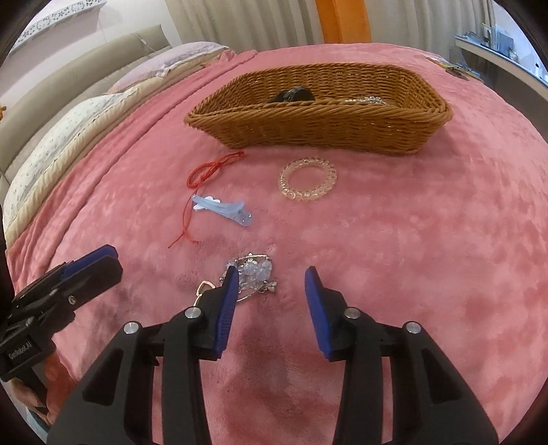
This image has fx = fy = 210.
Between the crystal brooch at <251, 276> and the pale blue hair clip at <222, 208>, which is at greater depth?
the pale blue hair clip
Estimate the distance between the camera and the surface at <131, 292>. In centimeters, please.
15.3 centimeters
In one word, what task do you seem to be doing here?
Tidying
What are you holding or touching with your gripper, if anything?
My gripper's fingers are open and don't appear to be holding anything.
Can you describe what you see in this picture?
A few small accessories, including a pale blue clip, a red cord and a cream bracelet, lie on a pink cover in front of a wicker basket.
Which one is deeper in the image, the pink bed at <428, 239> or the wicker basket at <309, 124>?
the wicker basket
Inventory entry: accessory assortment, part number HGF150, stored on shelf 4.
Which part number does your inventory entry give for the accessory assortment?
The part number is HGF150.
